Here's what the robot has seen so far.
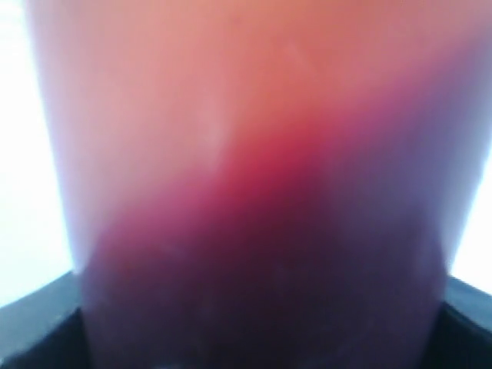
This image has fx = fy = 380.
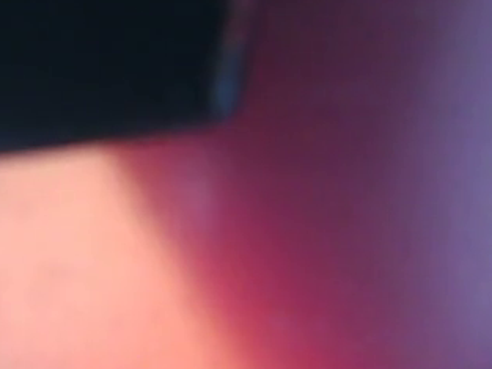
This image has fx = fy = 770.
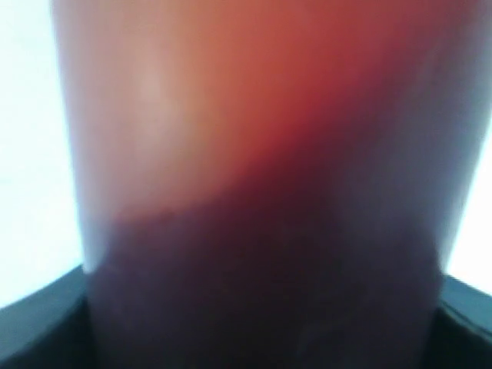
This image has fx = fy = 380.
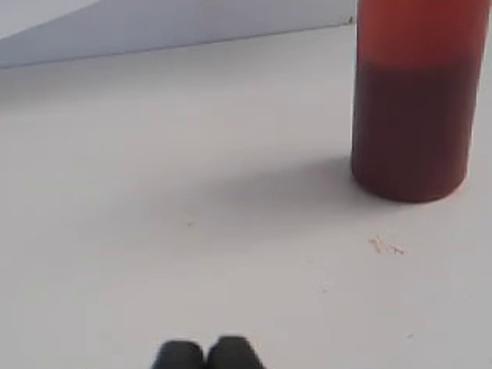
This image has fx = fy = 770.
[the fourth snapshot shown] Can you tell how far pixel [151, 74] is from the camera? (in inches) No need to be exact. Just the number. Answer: 25
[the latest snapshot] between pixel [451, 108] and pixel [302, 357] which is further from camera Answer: pixel [451, 108]
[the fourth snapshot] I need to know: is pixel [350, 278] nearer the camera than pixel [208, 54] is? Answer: yes
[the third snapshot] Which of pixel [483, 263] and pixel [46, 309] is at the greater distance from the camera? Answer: pixel [483, 263]
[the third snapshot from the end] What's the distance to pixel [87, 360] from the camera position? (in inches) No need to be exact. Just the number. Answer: 2
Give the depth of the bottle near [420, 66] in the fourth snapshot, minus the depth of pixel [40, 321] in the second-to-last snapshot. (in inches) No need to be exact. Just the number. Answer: 14
